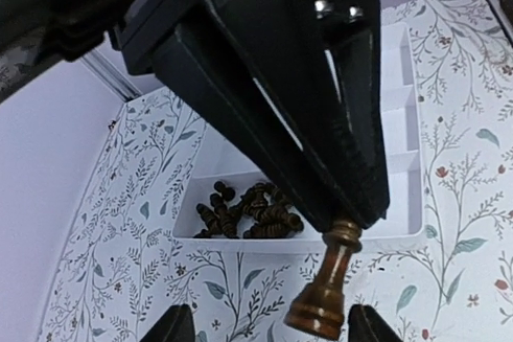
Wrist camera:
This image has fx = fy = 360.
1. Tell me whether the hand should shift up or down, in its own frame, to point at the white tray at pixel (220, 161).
Down
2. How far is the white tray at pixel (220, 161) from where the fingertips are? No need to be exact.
About 37 centimetres
